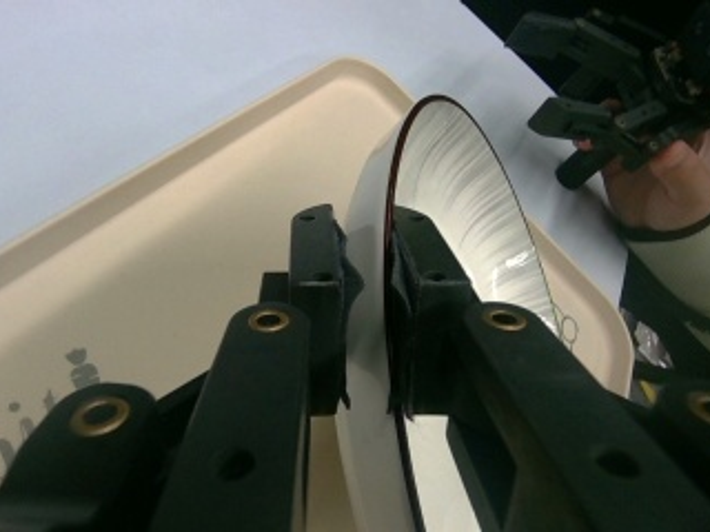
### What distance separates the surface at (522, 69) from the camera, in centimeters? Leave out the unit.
46.0

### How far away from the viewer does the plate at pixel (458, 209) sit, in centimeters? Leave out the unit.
18.5

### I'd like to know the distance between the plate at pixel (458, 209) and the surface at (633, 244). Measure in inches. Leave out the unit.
11.1

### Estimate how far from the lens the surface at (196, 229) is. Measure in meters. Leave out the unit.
0.202

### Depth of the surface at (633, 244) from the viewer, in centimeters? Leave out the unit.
39.8

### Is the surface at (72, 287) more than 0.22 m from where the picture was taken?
No

